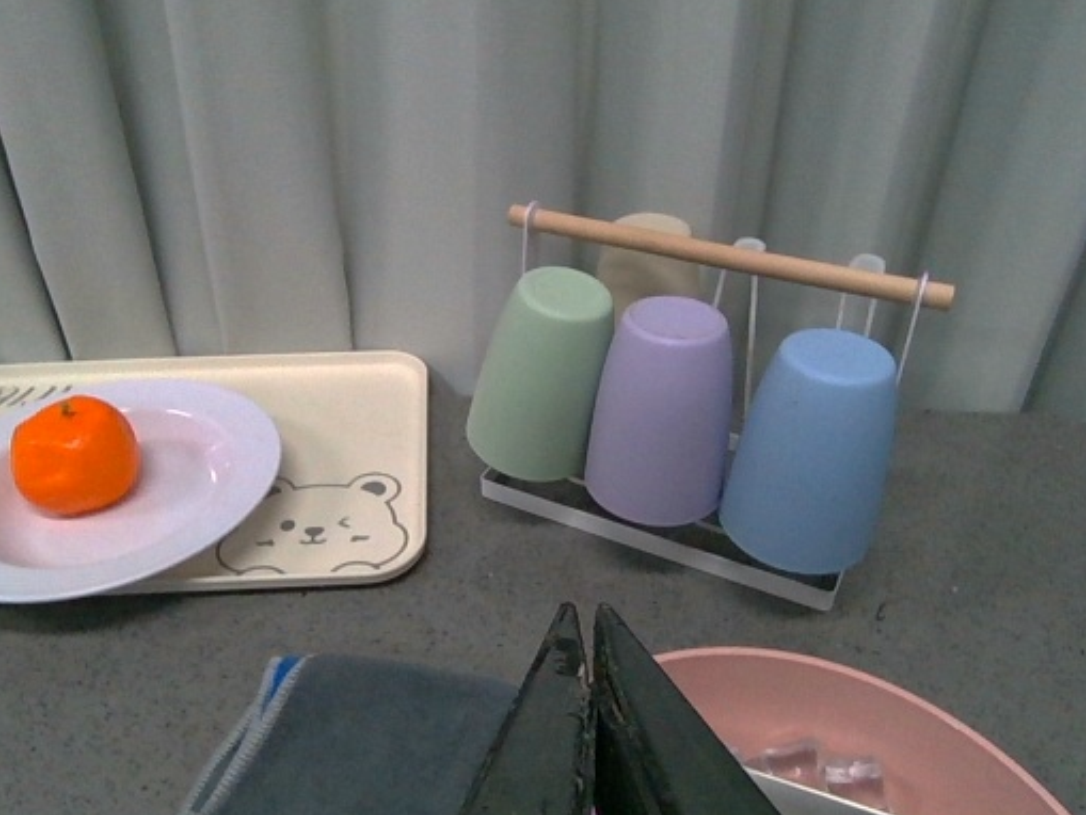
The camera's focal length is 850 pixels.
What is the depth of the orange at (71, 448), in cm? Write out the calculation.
True span ≈ 7.2 cm
Edge pixels: (56, 403), (92, 510)
Apparent span = √((92 − 56)² + (510 − 403)²) = 113 px
Depth = focal length × true span ÷ apparent span = 850 × 7.2 ÷ 113 = 54.2 cm
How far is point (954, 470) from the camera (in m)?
0.61
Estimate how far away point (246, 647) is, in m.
0.46
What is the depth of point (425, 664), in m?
0.43
